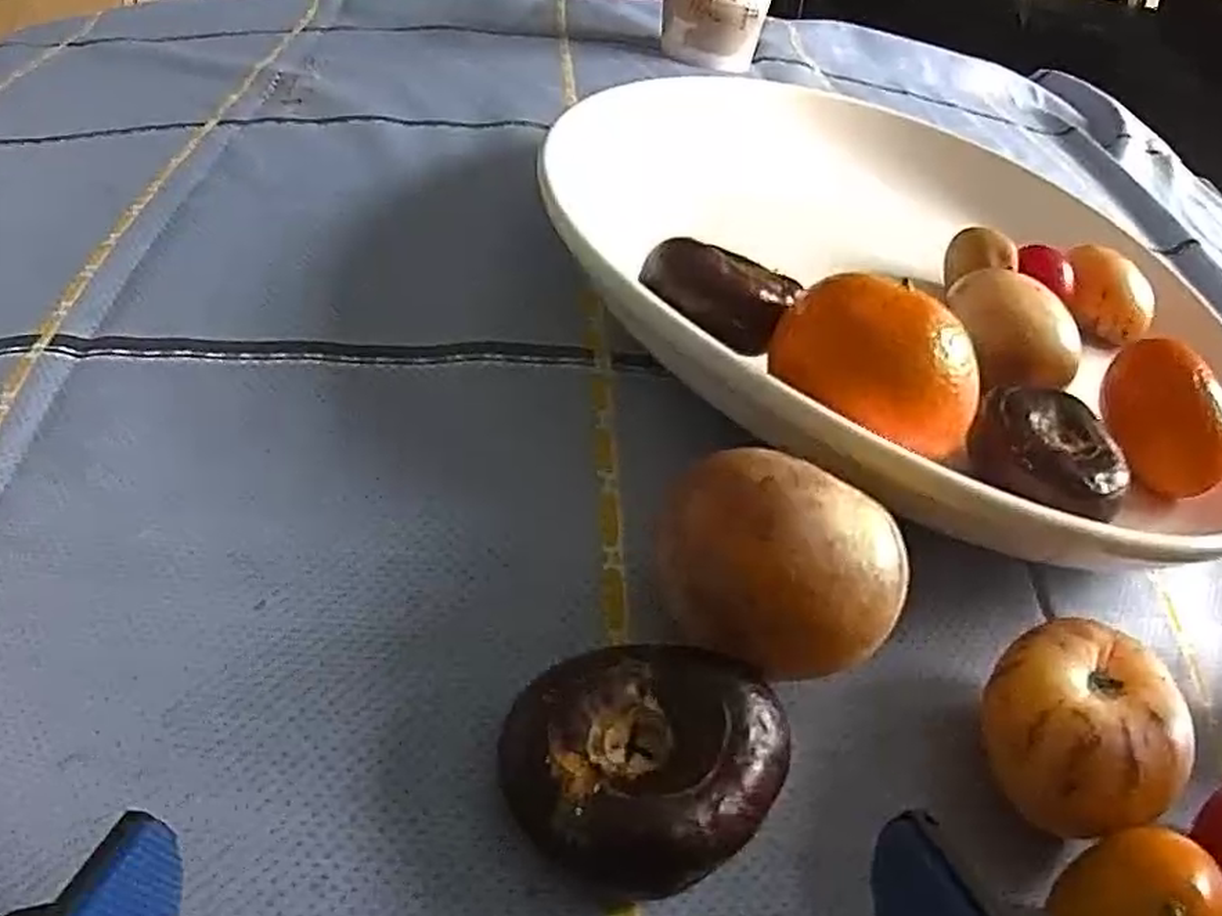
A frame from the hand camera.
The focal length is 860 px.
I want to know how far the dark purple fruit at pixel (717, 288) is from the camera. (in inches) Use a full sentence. In this image, the depth of the dark purple fruit at pixel (717, 288) is roughly 7 inches.
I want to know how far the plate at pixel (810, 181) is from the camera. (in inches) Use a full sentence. In this image, the depth of the plate at pixel (810, 181) is roughly 12 inches.
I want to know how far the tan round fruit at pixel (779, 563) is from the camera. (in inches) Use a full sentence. In this image, the depth of the tan round fruit at pixel (779, 563) is roughly 5 inches.
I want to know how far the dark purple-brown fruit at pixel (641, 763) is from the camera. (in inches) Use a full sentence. In this image, the depth of the dark purple-brown fruit at pixel (641, 763) is roughly 5 inches.
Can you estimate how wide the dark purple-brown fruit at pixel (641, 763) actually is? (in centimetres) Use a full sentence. The real-world width of the dark purple-brown fruit at pixel (641, 763) is close to 4 centimetres.
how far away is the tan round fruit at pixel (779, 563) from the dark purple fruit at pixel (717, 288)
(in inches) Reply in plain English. Straight-line distance, the dark purple fruit at pixel (717, 288) to the tan round fruit at pixel (779, 563): 3 inches.
